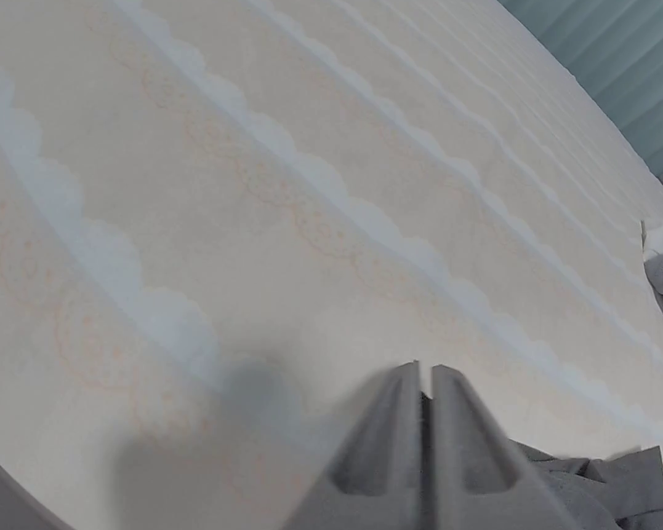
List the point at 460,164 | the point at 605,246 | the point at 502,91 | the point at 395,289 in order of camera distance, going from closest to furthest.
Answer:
the point at 395,289 → the point at 460,164 → the point at 605,246 → the point at 502,91

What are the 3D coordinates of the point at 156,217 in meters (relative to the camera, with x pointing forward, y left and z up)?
(0.098, 0.056, 0.013)

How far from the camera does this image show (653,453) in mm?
119

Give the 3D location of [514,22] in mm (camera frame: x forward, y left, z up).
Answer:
(644, -493, 701)

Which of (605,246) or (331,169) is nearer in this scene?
(331,169)

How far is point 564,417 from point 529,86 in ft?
1.408

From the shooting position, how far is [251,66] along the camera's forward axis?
0.455 ft

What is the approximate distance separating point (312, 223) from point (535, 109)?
35.2 centimetres

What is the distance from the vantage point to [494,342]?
0.129 metres

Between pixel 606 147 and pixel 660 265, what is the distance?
357mm

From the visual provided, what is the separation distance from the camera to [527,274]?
159 millimetres

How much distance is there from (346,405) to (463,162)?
15.4 cm

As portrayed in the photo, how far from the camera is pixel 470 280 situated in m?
0.139

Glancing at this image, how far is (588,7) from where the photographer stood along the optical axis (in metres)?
0.703

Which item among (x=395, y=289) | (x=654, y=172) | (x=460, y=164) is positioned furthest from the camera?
(x=654, y=172)

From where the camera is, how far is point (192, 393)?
0.278 ft

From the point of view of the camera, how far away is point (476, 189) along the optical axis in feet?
0.564

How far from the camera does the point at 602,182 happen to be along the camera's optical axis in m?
0.313

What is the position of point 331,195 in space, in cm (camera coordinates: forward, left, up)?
(12.8, 0.1, 2.8)

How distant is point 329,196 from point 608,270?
25.5 centimetres

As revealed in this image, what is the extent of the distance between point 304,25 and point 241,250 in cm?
15.6

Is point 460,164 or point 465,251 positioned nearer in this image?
point 465,251

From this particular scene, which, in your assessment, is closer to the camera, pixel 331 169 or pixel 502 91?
pixel 331 169
